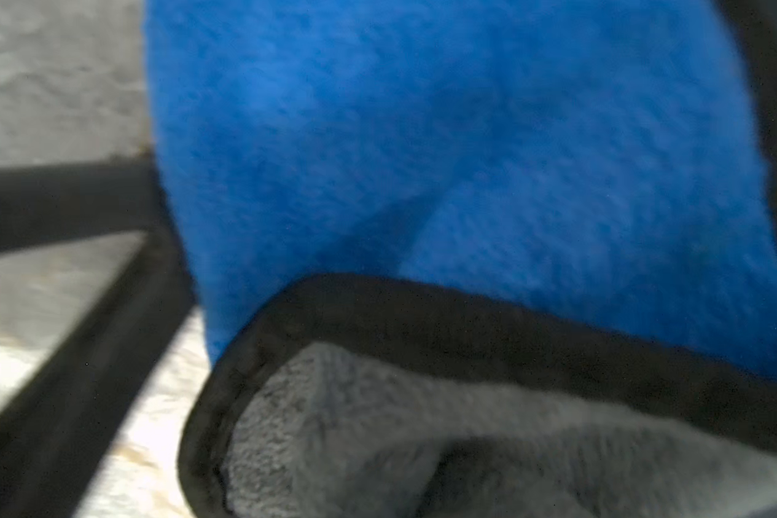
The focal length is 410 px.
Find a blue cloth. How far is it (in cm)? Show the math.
Position in the image: (473, 115)
Edge pixels: (159, 166), (765, 166)
Size in pixels = 765 - 159 = 606 px
True size ≈ 11.3 cm
Distance from the camera = focal length · true size / size in pixels = 410 · 11.3 / 606 = 7.6 cm
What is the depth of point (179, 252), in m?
0.092
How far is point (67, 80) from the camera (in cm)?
9.2
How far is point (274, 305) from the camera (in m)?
0.086
